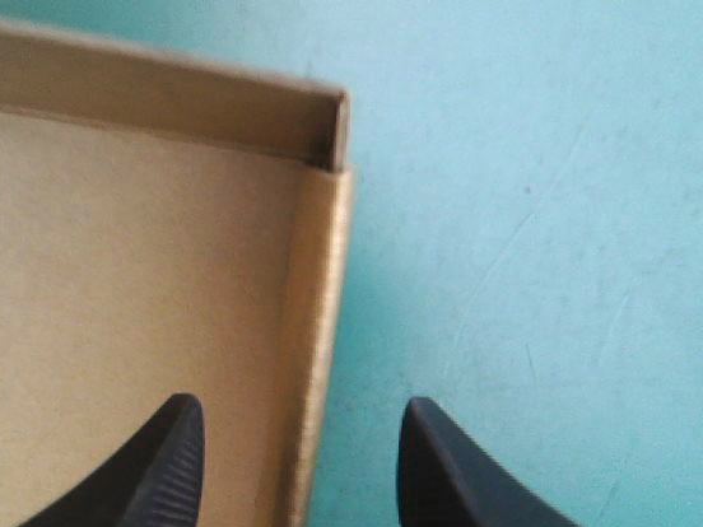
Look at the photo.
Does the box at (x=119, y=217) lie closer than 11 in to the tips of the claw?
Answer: Yes.
